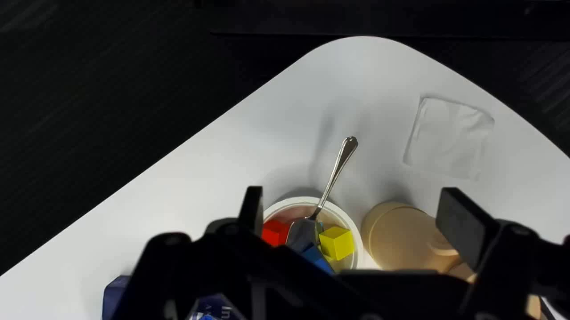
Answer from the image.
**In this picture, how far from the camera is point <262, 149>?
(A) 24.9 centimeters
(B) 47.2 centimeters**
(B)

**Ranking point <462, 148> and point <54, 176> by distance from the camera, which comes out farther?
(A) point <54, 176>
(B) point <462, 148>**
(A)

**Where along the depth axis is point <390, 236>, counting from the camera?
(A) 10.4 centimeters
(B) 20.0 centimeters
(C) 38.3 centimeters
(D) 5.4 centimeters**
(C)

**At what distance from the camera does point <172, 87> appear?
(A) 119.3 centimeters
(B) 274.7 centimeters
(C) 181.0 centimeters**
(A)

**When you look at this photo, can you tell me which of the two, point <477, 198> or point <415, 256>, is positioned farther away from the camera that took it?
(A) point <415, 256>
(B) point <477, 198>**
(B)

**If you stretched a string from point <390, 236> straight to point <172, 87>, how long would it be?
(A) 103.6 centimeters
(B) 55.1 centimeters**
(A)

